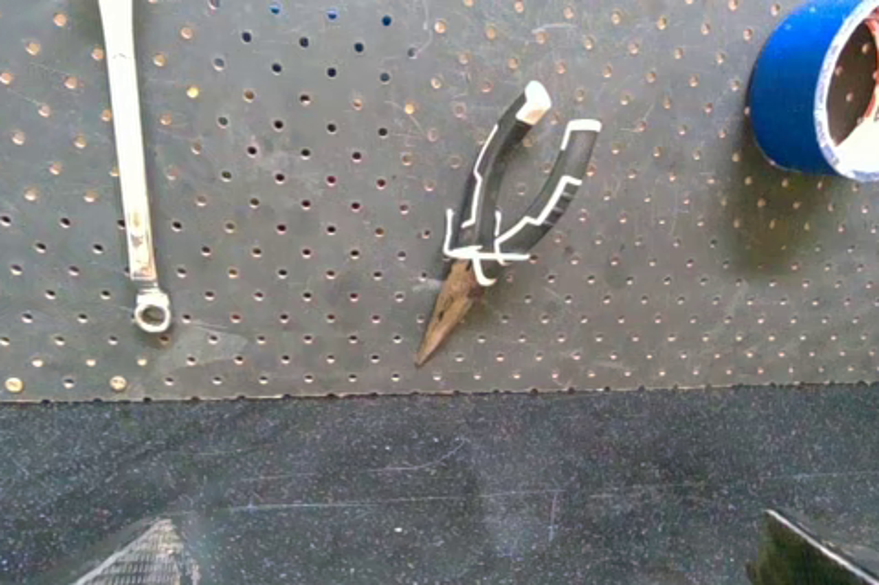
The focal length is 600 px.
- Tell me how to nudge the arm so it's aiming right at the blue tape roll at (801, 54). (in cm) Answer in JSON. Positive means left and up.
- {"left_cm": -15.9, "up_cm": 6.7}
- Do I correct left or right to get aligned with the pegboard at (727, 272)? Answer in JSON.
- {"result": "right"}
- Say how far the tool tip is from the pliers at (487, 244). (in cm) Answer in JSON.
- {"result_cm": 24.1}
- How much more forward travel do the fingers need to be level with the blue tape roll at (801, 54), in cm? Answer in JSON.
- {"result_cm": 27.0}
